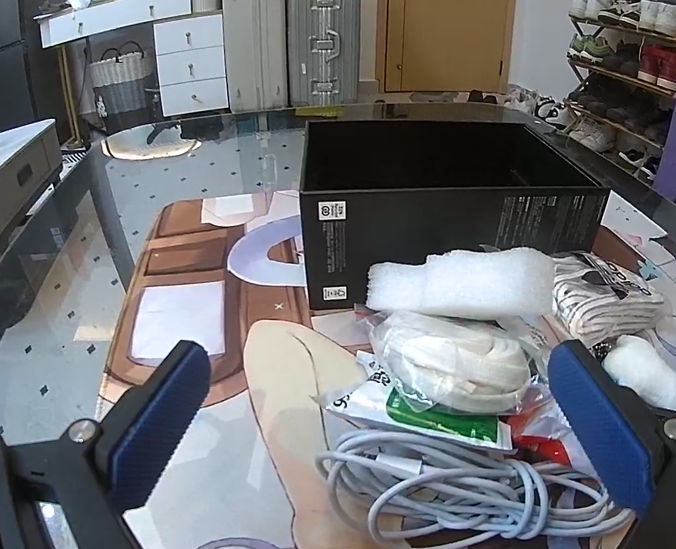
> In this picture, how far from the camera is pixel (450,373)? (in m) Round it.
approx. 0.13m
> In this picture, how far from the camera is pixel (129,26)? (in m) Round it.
approx. 1.46m
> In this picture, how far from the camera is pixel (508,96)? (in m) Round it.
approx. 2.17m
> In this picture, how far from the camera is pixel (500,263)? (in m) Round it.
approx. 0.14m
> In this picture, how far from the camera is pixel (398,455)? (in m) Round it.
approx. 0.12m
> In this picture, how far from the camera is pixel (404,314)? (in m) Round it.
approx. 0.16m
